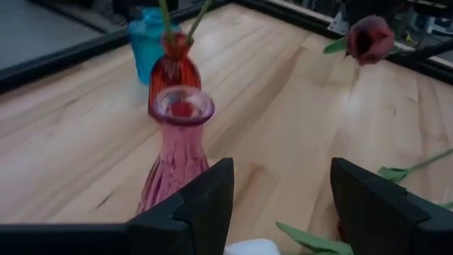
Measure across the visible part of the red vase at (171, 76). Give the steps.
Real size ≈ 5.7 cm
Opposite edges: (150, 75), (200, 79)
Size in pixels = √((200 - 150)² + (79 - 75)²) = 50 px
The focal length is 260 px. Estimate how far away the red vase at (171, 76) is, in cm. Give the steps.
Depth = focal length × real size / size in pixels = 260 × 5.7 / 50 = 29.6 cm
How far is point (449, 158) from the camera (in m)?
0.419
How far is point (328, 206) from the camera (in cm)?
29.8
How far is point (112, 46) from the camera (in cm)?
43.8
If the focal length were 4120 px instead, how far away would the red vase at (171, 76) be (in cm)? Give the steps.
Depth = focal length × real size / size in pixels = 4120 × 5.7 / 50 = 469.7 cm
